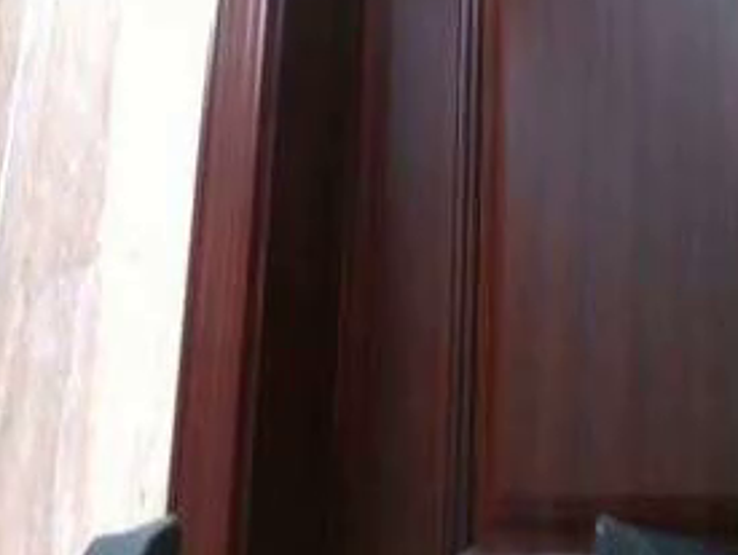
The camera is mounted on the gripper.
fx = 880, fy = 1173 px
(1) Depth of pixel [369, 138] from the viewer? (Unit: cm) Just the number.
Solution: 80.0
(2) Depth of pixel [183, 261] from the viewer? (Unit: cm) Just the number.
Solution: 75.3
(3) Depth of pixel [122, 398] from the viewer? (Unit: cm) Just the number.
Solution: 76.0
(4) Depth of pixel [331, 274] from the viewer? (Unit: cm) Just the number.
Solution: 75.8
